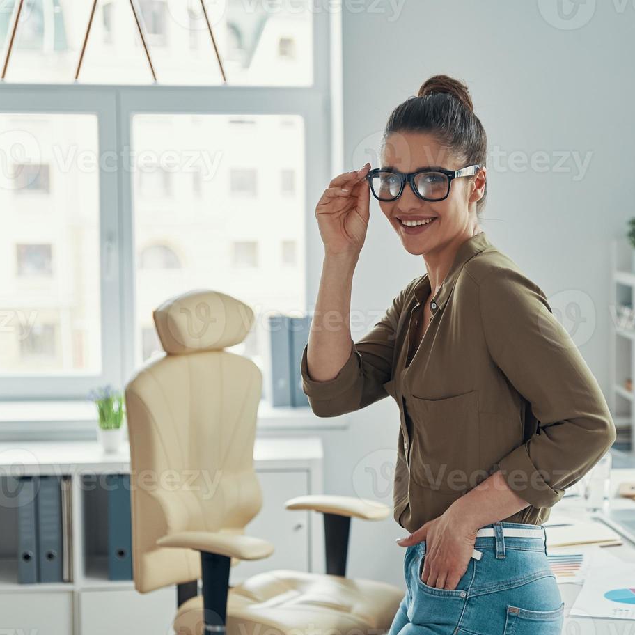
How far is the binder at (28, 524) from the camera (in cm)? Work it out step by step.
Edge pixels: (28, 477), (27, 583)
Physical size ~ 30.9 cm
Size in the image = sqrt((28 - 27)**2 + (583 - 477)**2) = 106 px
Focal length ~ 980 px
Depth = focal length * physical size / size in the image = 980 * 30.9 / 106 = 285.7 cm
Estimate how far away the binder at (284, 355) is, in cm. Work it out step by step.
Edge pixels: (286, 315), (288, 407)
Physical size ~ 30.7 cm
Size in the image = sqrt((288 - 286)**2 + (407 - 315)**2) = 92 px
Depth = focal length * physical size / size in the image = 980 * 30.7 / 92 = 327.0 cm
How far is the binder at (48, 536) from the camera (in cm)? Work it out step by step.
Edge pixels: (48, 476), (51, 583)
Physical size ~ 31.1 cm
Size in the image = sqrt((51 - 48)**2 + (583 - 476)**2) = 107 px
Depth = focal length * physical size / size in the image = 980 * 31.1 / 107 = 284.8 cm
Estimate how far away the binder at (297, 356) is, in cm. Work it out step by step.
Edge pixels: (299, 317), (299, 407)
Physical size ~ 29.8 cm
Size in the image = 407 - 317 = 90 px
Depth = focal length * physical size / size in the image = 980 * 29.8 / 90 = 324.5 cm
